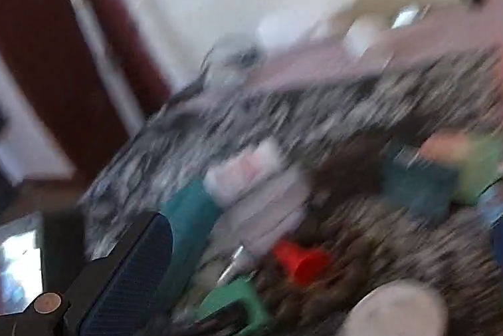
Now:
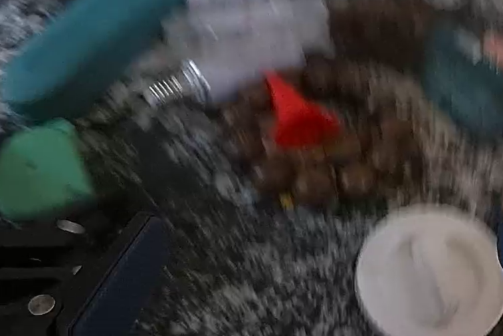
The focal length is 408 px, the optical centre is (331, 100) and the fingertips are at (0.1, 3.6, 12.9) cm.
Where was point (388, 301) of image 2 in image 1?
out of view
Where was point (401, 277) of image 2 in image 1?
[374, 332]
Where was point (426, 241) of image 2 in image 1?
[382, 308]
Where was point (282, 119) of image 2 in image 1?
[294, 268]
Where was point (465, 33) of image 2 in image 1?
[405, 147]
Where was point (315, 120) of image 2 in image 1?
[315, 259]
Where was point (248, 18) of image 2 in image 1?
[262, 202]
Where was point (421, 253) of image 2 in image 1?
[381, 315]
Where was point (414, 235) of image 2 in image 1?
[374, 307]
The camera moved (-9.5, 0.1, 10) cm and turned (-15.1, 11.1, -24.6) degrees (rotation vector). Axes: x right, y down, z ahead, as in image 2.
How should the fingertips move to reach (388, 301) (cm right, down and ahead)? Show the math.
Same point in image 1: out of view, so can't triangulate
Estimated depth ≈ 14.0 cm
Right of the camera ≈ 2.1 cm
Down from the camera ≈ 7.6 cm
Offset = (right, down, depth) - fingertips = (2.1, 7.6, 14.0) - (0.1, 3.6, 12.9) = (2.0, 4.0, 1.1) cm
Between the fingers? no
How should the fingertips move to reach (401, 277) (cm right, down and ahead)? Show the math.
Same point in image 1: (374, 332)
Lens distortion: too large to triangulate
Estimated depth ≈ 14.7 cm
Right of the camera ≈ 2.7 cm
Down from the camera ≈ 6.9 cm
Offset = (right, down, depth) - fingertips = (2.7, 6.9, 14.7) - (0.1, 3.6, 12.9) = (2.6, 3.3, 1.8) cm
Between the fingers? no
